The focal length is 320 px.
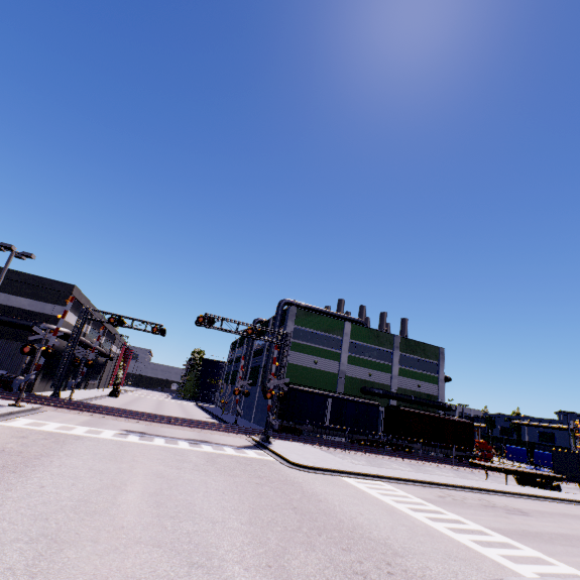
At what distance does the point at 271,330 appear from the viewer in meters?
28.2

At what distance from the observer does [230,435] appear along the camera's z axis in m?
26.1

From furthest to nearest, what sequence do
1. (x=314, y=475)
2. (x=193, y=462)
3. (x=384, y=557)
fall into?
(x=314, y=475)
(x=193, y=462)
(x=384, y=557)

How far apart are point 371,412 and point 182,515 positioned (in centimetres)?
3082

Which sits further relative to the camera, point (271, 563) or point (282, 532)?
point (282, 532)

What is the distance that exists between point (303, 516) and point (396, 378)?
36957mm

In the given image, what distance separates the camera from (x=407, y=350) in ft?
150

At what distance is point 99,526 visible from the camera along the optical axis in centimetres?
687

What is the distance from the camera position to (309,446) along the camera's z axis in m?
27.3

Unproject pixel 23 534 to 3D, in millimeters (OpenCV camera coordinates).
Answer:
(-5112, 4729, 6007)

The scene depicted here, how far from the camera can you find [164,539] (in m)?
6.81

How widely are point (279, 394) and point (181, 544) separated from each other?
1935 cm

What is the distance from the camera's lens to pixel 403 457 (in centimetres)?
3142

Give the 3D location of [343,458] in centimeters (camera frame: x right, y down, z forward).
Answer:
(443, 1411, 2620)

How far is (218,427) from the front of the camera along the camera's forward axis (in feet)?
92.8

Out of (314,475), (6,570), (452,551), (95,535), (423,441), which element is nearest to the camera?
(6,570)

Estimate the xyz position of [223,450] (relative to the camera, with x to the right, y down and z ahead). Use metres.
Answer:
(-4.04, 9.88, 19.24)

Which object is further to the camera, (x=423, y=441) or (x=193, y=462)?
(x=423, y=441)

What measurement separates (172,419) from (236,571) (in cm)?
2606

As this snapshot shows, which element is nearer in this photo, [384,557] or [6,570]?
[6,570]

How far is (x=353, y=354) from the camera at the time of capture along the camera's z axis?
42.5m

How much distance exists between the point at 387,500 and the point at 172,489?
30.8 feet

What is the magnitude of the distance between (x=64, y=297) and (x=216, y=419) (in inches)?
904
